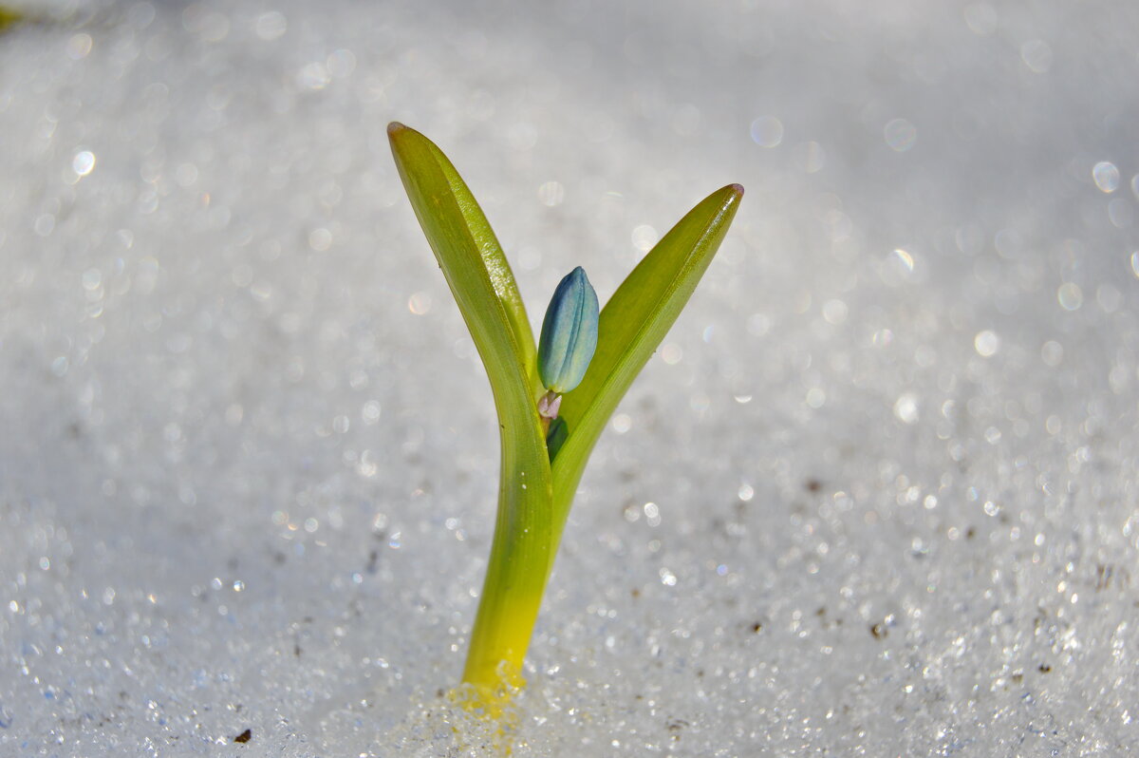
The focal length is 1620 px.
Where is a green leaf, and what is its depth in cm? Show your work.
Pixel: (511, 401)
Endpoints: (423, 137), (514, 674)
Span in the image = √((514 - 423)² + (674 - 137)²) = 545 px
True span ≈ 5.3 cm
Distance = focal length · true span / span in the image = 1620 · 5.3 / 545 = 15.8 cm
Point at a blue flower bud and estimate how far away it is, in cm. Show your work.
Pixel: (569, 332)
Endpoints: (557, 392), (580, 267)
Span in the image = √((580 - 557)² + (392 - 267)²) = 127 px
True span ≈ 1.2 cm
Distance = focal length · true span / span in the image = 1620 · 1.2 / 127 = 15.3 cm
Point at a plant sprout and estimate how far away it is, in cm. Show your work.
Pixel: (542, 383)
Endpoints: (496, 716), (574, 269)
Span in the image = √((574 - 496)² + (716 - 269)²) = 454 px
True span ≈ 4.4 cm
Distance = focal length · true span / span in the image = 1620 · 4.4 / 454 = 15.7 cm
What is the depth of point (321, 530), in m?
0.206
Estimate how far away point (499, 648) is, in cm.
17.4
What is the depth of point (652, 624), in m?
0.197
